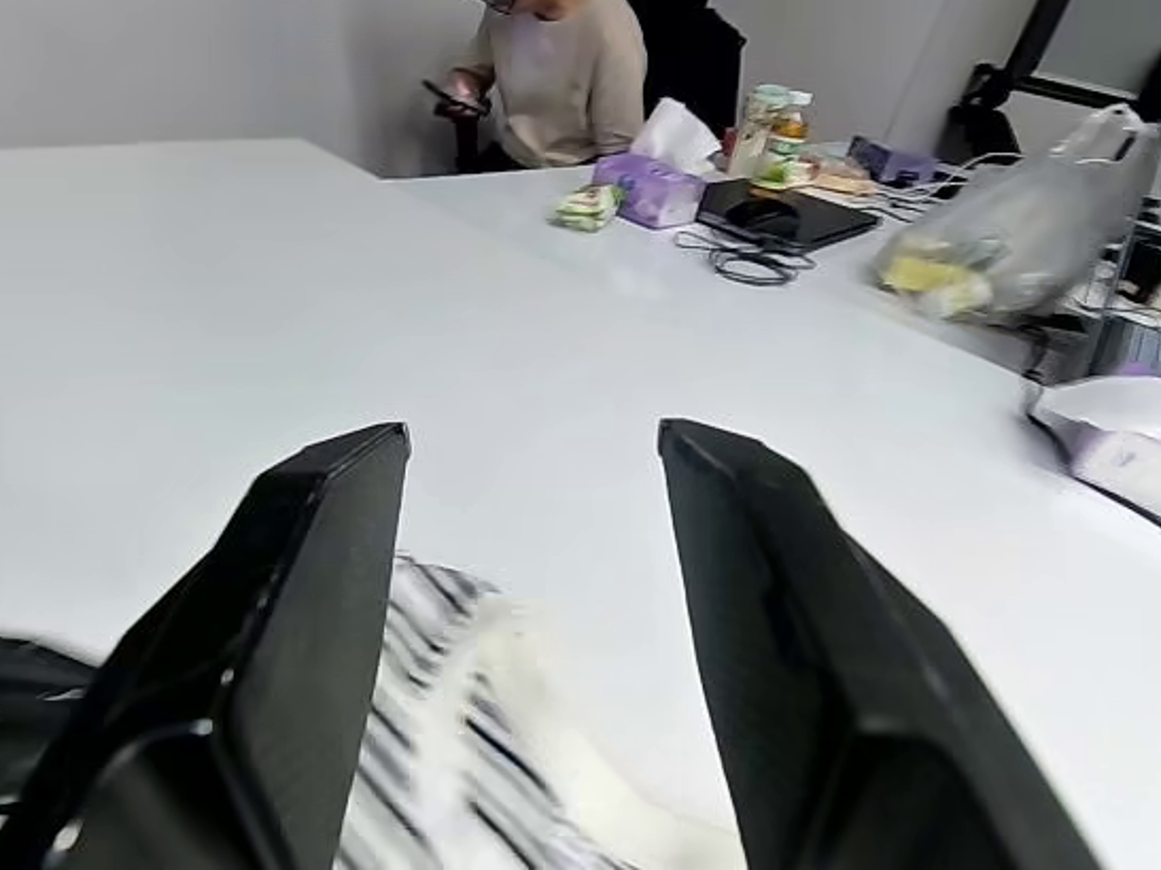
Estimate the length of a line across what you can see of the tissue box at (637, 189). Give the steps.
True span ≈ 15.1 cm
Edges: (595, 175), (698, 209)
Apparent span = √((698 - 595)² + (209 - 175)²) = 108 px
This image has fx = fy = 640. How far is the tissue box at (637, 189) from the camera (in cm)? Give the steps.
Distance from the camera = focal length × true span / apparent span = 640 × 15.1 / 108 = 89.5 cm
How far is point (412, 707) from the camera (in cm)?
25.4
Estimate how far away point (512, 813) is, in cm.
22.9
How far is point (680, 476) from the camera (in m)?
0.09
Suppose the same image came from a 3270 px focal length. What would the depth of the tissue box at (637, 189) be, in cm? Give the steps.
Distance from the camera = focal length × true span / apparent span = 3270 × 15.1 / 108 = 457.2 cm
